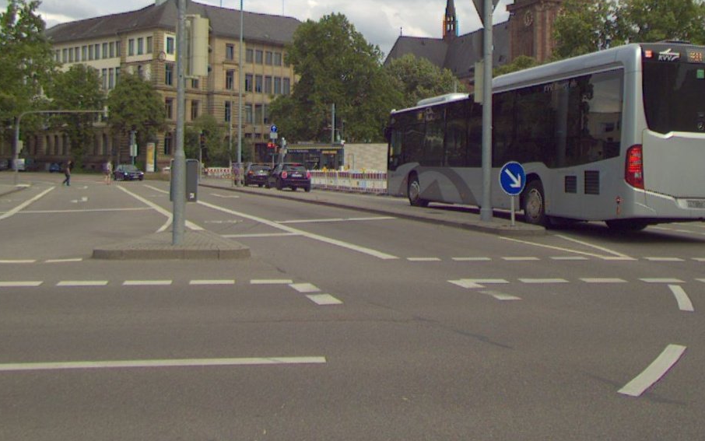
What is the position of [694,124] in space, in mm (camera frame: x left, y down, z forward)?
(-5501, -1501, 12456)

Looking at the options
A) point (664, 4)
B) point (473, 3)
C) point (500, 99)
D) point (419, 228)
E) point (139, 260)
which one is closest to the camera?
point (139, 260)

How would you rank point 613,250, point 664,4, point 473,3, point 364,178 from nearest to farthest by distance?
1. point 613,250
2. point 473,3
3. point 364,178
4. point 664,4

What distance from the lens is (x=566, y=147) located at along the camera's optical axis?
46.6 ft

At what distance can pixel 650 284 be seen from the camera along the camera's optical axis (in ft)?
27.1

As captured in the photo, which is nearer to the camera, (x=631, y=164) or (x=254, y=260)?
(x=254, y=260)

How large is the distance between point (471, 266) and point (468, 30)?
7.36 m

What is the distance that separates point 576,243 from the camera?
1181 centimetres

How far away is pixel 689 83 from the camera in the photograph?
485 inches

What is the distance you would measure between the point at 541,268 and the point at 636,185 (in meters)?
3.85

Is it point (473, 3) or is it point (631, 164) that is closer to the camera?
point (631, 164)

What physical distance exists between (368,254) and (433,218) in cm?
609

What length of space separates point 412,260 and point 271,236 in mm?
3654

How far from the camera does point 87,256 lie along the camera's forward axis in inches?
372

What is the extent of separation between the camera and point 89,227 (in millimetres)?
14372

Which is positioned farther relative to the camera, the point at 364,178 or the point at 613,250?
the point at 364,178

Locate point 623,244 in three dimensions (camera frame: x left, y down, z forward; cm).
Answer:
(-406, 32, 1175)

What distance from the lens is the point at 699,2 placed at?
238ft

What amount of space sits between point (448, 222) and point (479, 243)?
3.45m

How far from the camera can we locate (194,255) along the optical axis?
968cm

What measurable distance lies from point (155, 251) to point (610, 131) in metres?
7.40

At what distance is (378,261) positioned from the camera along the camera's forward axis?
957cm

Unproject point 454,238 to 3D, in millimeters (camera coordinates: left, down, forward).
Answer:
(-1593, 248, 12274)
